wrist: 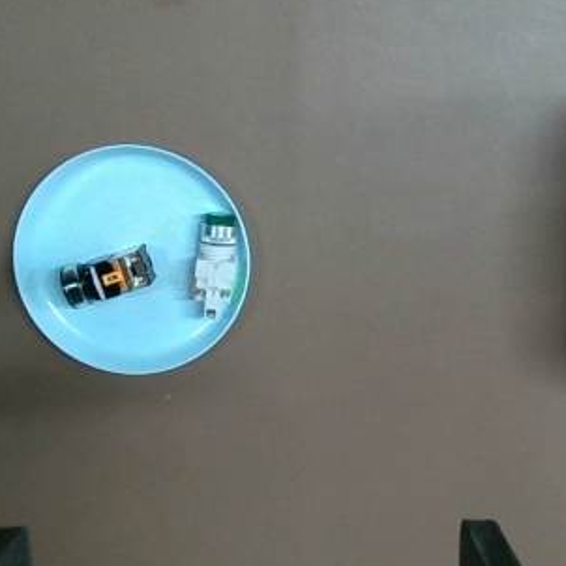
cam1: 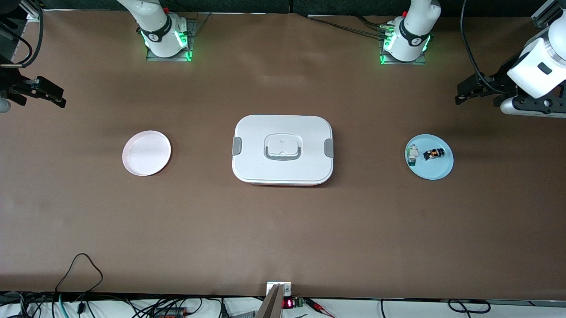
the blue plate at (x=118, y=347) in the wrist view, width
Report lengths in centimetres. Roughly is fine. 19 cm
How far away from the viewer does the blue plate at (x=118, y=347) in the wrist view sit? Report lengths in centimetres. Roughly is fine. 60 cm
